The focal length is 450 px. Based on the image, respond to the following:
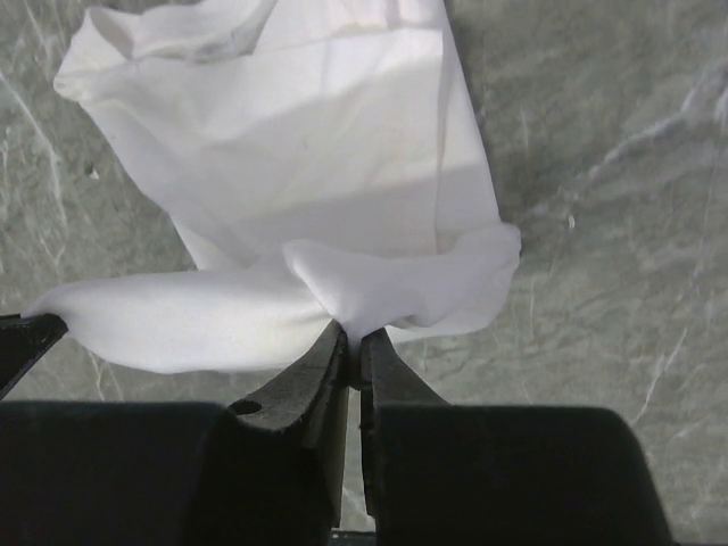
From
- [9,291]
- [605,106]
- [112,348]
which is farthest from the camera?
[9,291]

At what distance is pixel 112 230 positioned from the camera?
384 millimetres

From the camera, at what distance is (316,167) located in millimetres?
297

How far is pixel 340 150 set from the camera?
0.287 meters

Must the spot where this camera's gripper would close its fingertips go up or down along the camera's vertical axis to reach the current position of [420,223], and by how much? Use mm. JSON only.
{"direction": "up", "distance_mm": 49}

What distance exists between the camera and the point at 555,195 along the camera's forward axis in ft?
0.870

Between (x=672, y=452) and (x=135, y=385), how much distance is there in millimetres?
488

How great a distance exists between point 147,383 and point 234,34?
35.4 cm

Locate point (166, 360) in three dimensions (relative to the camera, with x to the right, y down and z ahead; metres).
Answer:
(-0.091, 0.039, 0.196)

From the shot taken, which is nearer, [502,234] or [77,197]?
[502,234]

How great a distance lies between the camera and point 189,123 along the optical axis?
307 mm

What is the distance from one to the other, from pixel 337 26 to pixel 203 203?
0.515ft

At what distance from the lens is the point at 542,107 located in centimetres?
24.8

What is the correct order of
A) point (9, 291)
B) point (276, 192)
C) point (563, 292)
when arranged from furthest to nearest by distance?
point (9, 291) > point (276, 192) > point (563, 292)

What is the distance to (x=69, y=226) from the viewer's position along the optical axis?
1.303 feet

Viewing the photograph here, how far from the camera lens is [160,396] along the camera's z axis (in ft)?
1.516

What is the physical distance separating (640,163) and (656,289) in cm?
7.9

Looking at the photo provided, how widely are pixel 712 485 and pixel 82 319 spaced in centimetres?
42.4

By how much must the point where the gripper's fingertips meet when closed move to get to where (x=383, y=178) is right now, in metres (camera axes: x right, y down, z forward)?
(0.012, -0.077, 0.135)

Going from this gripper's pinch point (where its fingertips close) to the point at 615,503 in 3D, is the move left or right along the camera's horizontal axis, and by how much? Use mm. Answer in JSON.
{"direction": "right", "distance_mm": 21}

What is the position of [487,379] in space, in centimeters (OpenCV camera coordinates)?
(8.5, 8.1, 33.4)

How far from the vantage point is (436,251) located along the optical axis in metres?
0.288

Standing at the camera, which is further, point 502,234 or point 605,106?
point 502,234

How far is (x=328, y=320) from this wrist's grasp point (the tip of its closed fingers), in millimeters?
14

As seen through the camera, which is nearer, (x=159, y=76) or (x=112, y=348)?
(x=112, y=348)

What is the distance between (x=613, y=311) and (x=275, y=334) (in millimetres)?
226

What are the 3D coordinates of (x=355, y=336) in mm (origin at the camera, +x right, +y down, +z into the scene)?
(-5, 18, 125)
